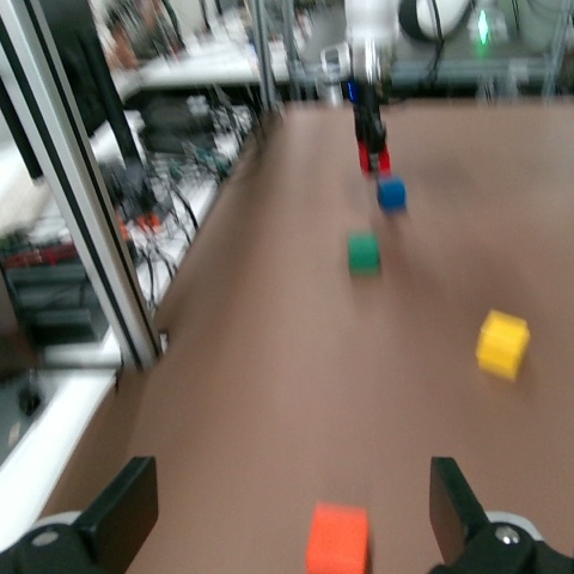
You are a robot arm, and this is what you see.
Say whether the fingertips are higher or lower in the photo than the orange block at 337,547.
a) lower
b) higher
b) higher
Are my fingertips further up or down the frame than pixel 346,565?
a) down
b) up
b) up
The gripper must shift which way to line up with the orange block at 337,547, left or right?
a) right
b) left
a) right
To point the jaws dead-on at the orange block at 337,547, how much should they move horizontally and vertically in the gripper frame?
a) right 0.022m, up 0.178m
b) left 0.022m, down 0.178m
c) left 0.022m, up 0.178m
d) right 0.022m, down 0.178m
d) right 0.022m, down 0.178m
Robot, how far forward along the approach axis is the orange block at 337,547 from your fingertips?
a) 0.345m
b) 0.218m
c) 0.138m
b) 0.218m
